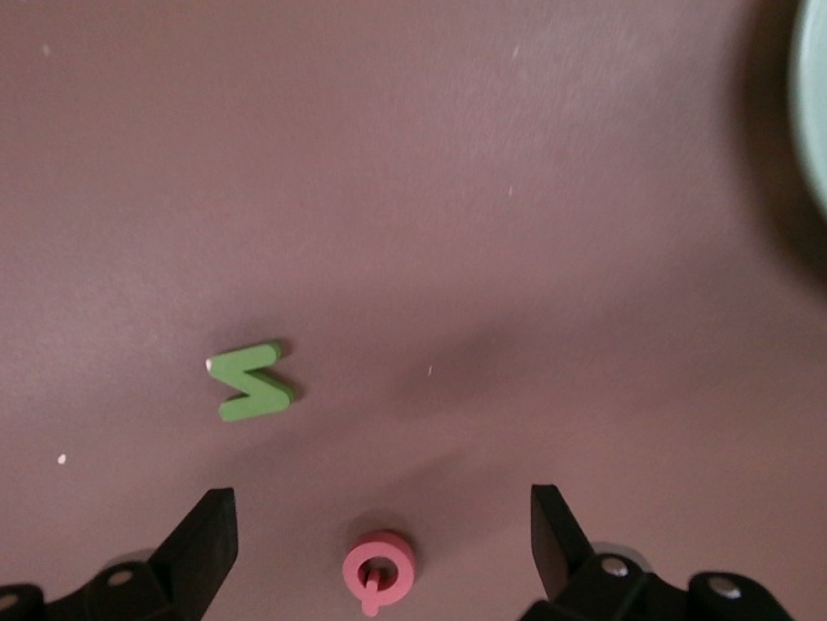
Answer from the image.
Prompt: Does the left side of the frame lie nearer to the pale green plate near (803, 87) than the right side does?
Response: No

Prompt: A vertical line starts at the photo's centre and slides sideways. To reach a side edge without ever crossing the chunky green Z-shaped toy letter near (265, 395), which way should it slide, left or right?
Response: Right

